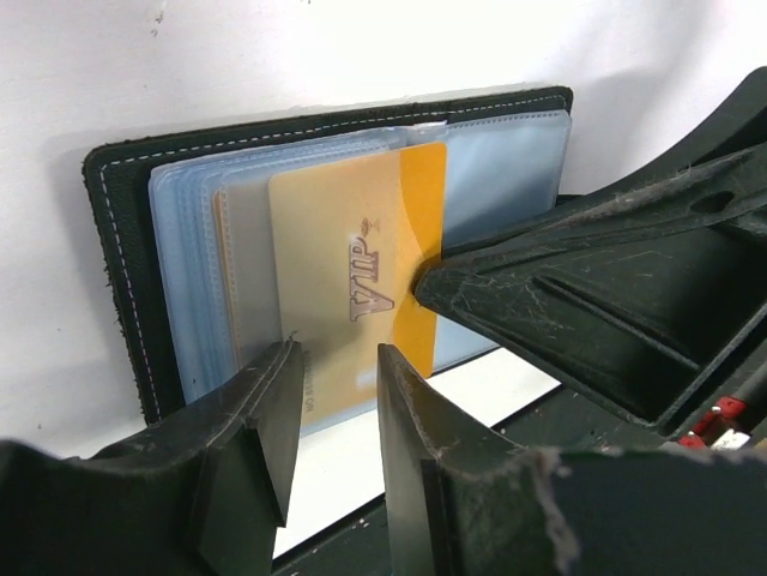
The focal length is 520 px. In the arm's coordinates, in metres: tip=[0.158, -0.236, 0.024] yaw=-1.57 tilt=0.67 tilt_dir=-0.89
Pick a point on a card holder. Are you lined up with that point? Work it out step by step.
Card holder: at (121, 162)
Spot straight below the gripper: (322, 338)
Offset right in the image ≈ -0.045 m
Offset up in the image ≈ 0.057 m
Image right, in the arm's axes = (cos(yaw), sin(yaw)) = (cos(-1.57), sin(-1.57)) = (0.001, -1.000)
Image up, in the arm's axes = (-sin(yaw), cos(yaw)) = (1.000, 0.001)
Move = offset right × image right + offset up × image up = -0.045 × (0.001, -1.000) + 0.057 × (1.000, 0.001) = (0.057, 0.045) m
Target = tip + move = (0.158, -0.236) + (0.057, 0.045) = (0.215, -0.191) m
Distance to move = √(0.057² + 0.045²) = 0.073 m
Lined up (within 0.02 m)? 0.073 ≥ 0.02, so no
